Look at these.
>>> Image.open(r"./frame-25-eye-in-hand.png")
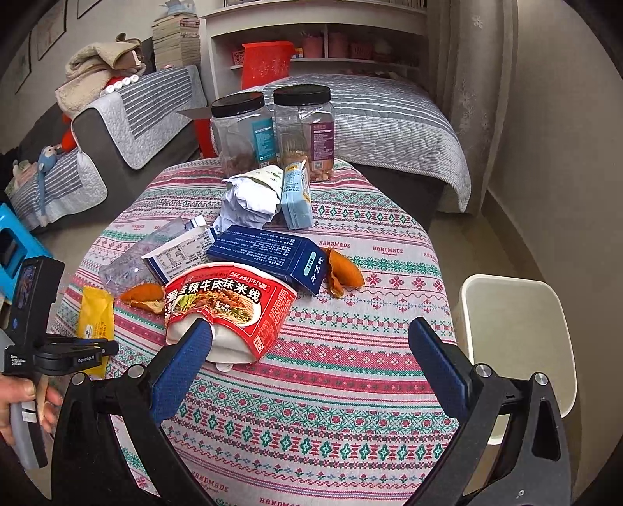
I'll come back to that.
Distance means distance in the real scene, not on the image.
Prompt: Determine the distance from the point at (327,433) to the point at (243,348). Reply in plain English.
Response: ~10.8 centimetres

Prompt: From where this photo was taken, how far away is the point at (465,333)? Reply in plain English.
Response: About 22.1 centimetres from the camera.

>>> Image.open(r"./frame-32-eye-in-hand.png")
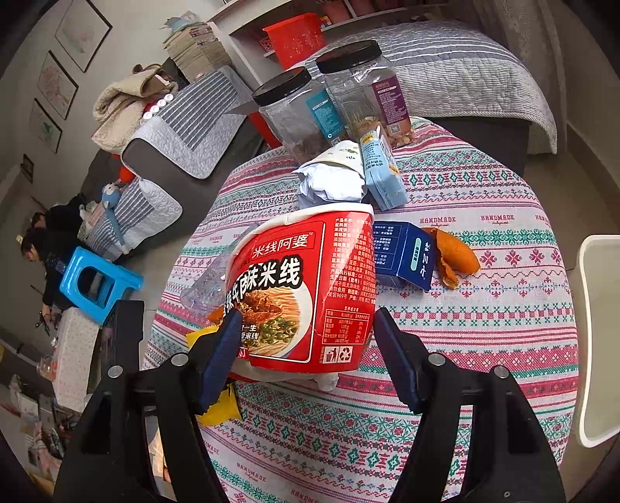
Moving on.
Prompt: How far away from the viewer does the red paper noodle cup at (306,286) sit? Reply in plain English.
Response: Estimated at 10.6 centimetres.

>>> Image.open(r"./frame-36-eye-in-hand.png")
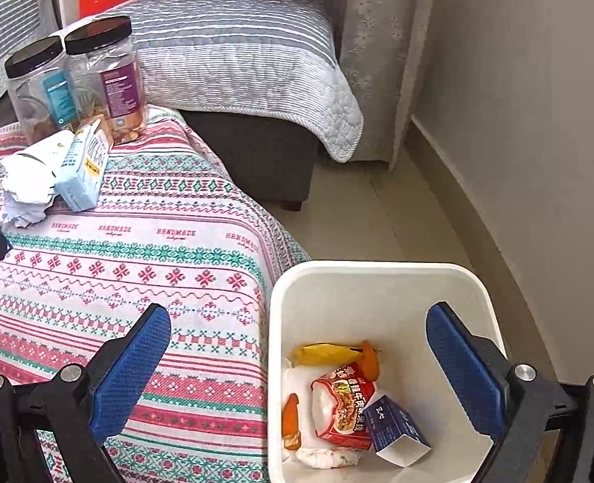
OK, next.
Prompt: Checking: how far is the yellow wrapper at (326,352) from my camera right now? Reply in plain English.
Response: Approximately 43.3 centimetres.

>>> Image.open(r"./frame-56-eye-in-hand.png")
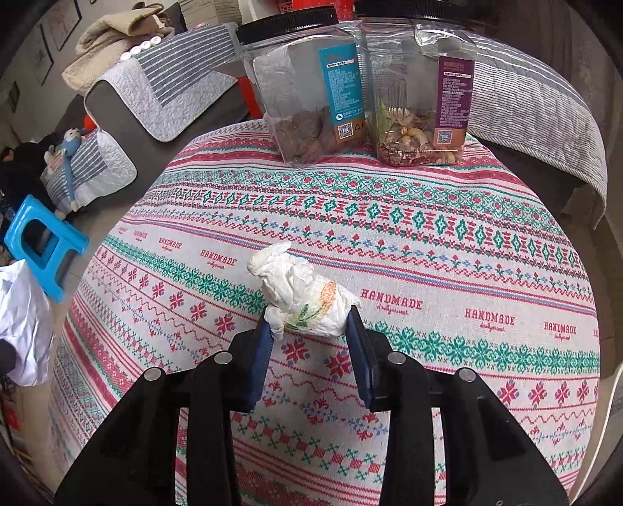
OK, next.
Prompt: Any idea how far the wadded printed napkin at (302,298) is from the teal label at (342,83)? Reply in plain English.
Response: Best guess: 18.4 centimetres.

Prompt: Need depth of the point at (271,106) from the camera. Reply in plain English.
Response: 18.5 centimetres from the camera.

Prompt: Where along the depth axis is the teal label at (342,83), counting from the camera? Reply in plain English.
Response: I'd say 17.0 centimetres.

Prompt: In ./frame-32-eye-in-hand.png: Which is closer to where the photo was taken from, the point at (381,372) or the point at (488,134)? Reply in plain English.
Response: The point at (381,372), I think.

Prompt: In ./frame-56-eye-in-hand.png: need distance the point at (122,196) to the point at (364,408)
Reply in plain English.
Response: Roughly 104.6 centimetres in a straight line.

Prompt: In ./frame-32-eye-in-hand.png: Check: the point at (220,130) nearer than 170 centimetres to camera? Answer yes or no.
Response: Yes

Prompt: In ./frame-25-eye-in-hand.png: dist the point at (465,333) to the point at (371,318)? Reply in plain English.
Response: ~11.6 centimetres

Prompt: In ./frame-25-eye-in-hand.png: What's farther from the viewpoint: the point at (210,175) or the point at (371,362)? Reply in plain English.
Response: The point at (210,175) is the farther one.

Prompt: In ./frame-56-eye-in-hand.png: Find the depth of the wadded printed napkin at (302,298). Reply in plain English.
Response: It's roughly 10.5 centimetres from the lens.

